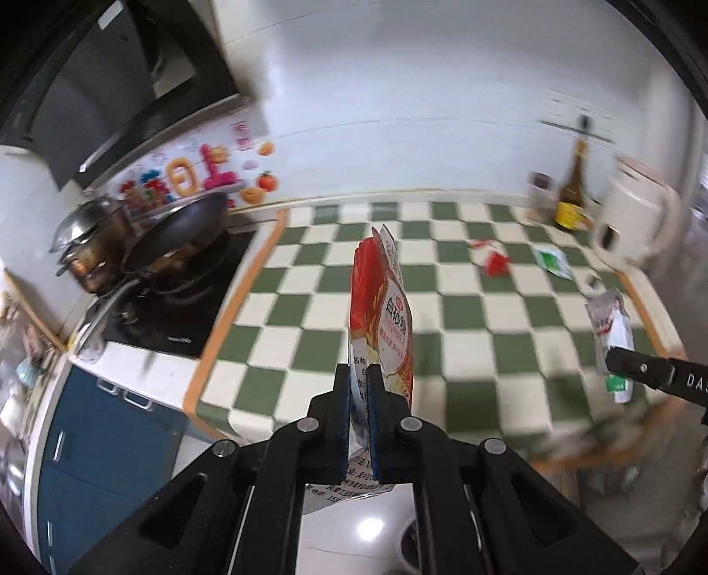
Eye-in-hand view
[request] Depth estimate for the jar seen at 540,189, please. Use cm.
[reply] It's about 45.7 cm away.
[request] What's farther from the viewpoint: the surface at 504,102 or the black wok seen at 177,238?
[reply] Probably the black wok seen at 177,238.
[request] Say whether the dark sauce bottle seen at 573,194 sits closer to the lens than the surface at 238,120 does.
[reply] yes
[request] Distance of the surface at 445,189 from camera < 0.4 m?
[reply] no
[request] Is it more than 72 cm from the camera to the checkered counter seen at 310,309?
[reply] no
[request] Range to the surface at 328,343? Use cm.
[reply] Its depth is about 39.2 cm.
